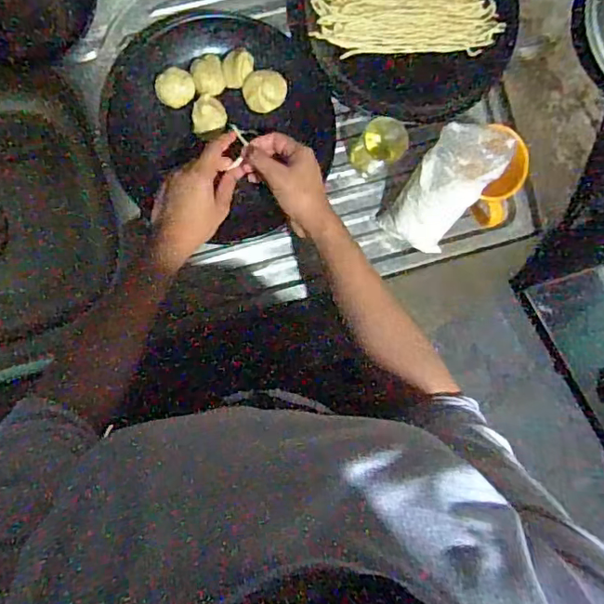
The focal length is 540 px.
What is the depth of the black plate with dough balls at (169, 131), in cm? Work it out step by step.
Opposite edges: (101, 127), (336, 127)
Physical span ≈ 26.6 cm
Span in the image = 336 - 101 = 235 px
Depth = focal length · physical span / span in the image = 540 · 26.6 / 235 = 61.1 cm
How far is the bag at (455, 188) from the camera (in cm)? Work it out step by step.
Opposite edges: (492, 124), (407, 245)
Physical span ≈ 16.2 cm
Span in the image = √((492 - 407)² + (245 - 124)²) = 148 px
Depth = focal length · physical span / span in the image = 540 · 16.2 / 148 = 59.1 cm
